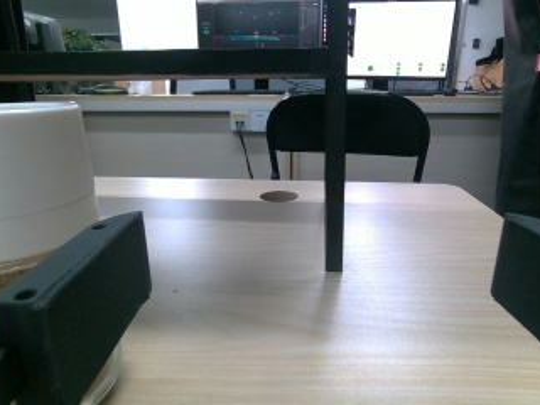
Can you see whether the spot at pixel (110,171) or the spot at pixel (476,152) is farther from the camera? the spot at pixel (110,171)
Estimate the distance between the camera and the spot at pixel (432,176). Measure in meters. 1.43 meters
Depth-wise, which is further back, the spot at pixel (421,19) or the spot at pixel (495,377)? the spot at pixel (421,19)
